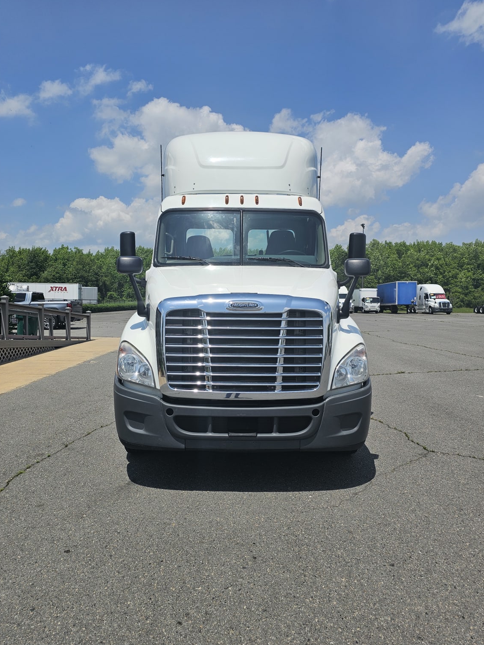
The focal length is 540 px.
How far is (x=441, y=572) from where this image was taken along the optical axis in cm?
299

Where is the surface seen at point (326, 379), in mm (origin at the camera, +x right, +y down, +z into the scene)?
(666, 452, 4264)

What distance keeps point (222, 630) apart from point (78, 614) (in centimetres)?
71

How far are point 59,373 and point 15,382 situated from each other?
1.20 meters

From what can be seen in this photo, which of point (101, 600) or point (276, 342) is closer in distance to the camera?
point (101, 600)

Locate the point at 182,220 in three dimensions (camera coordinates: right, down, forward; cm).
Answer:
(-64, -110, 579)

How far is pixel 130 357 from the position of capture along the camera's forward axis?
14.7 ft

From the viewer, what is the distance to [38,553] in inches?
126

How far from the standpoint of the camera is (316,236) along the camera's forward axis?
5.81 m

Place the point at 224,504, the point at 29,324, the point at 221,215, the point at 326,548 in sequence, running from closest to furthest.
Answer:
the point at 326,548, the point at 224,504, the point at 221,215, the point at 29,324

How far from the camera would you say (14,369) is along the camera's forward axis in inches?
463

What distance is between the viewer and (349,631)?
246 centimetres

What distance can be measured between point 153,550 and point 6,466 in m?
2.33

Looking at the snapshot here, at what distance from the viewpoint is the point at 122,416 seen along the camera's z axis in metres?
4.37

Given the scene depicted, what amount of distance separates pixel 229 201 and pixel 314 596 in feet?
13.8

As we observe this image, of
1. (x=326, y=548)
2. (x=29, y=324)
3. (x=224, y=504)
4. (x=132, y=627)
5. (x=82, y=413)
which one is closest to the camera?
(x=132, y=627)

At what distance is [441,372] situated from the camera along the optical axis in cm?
1112

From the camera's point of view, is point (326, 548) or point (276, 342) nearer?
point (326, 548)

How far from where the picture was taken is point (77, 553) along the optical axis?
3.20 metres

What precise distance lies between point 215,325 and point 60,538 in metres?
1.84

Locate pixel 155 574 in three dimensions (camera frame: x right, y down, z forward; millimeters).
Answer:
(-475, 1389, 2967)

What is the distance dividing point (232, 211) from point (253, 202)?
27 centimetres

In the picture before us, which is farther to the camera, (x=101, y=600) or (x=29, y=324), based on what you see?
(x=29, y=324)
